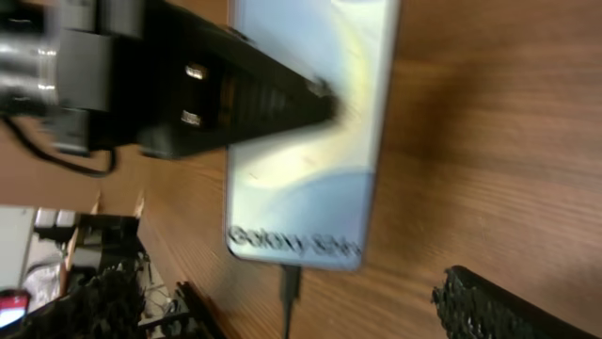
<question>Is the phone at (302, 170) positioned less than 0.09 metres from the arm's fingertips?</question>
<answer>yep</answer>
